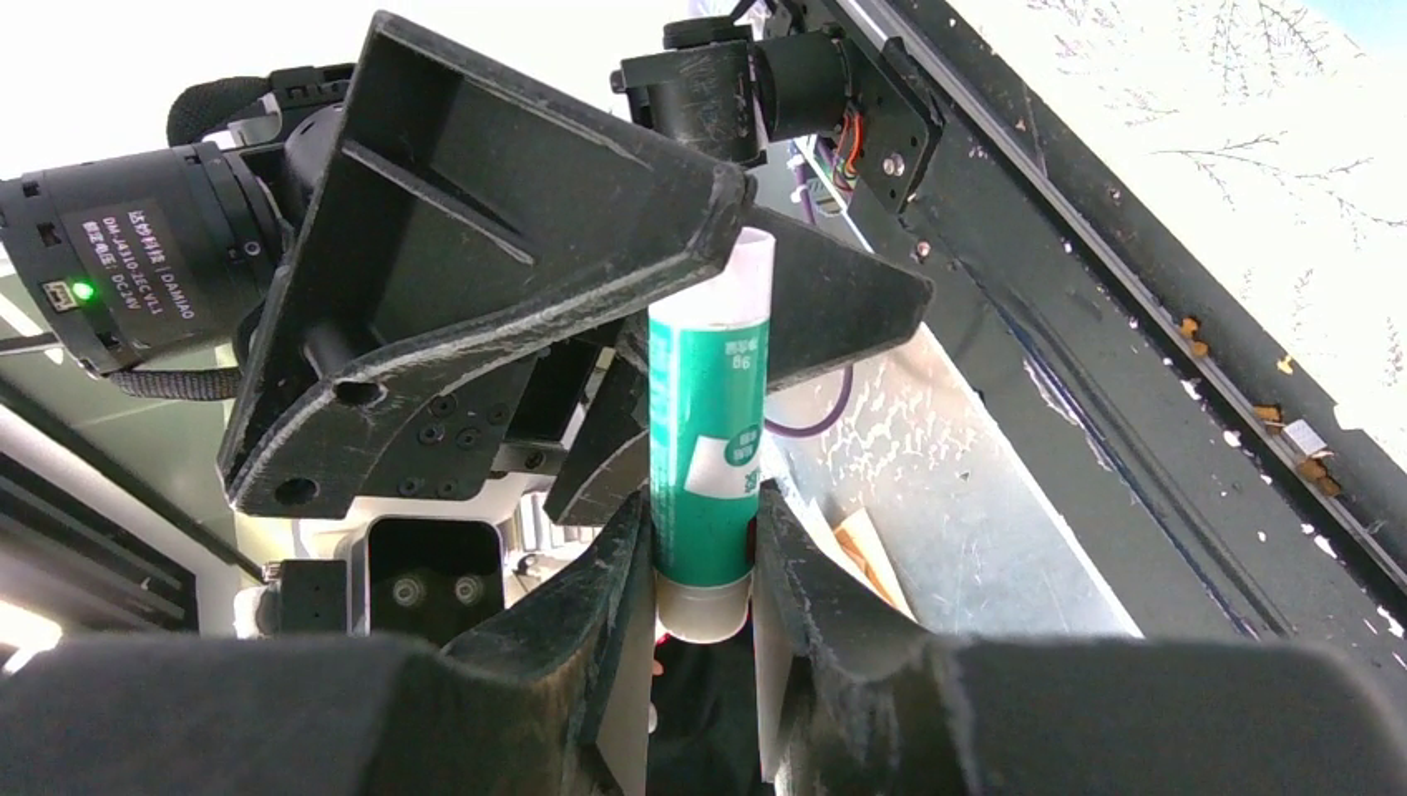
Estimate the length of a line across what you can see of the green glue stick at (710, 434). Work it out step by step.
Physical size ≈ 1.8 cm
Opposite edges: (651, 431), (760, 438)
Size in the image = √((760 - 651)² + (438 - 431)²) = 109 px
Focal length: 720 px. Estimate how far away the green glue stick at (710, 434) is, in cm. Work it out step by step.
Depth = focal length × physical size / size in the image = 720 × 1.8 / 109 = 11.9 cm
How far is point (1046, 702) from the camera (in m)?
0.031
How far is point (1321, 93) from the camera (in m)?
0.237
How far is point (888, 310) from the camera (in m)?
0.140
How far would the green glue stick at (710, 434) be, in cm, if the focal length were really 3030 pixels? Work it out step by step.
Depth = focal length × physical size / size in the image = 3030 × 1.8 / 109 = 50.0 cm
